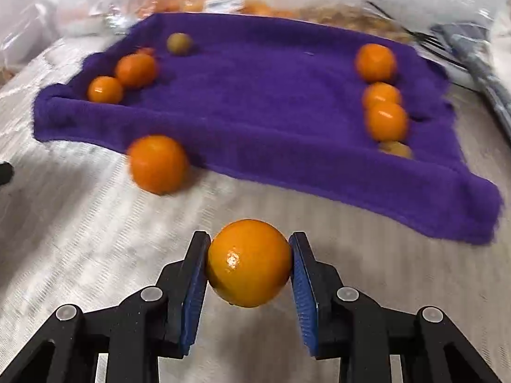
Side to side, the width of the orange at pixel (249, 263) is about 3.3 centimetres.
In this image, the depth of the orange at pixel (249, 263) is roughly 9.7 centimetres.
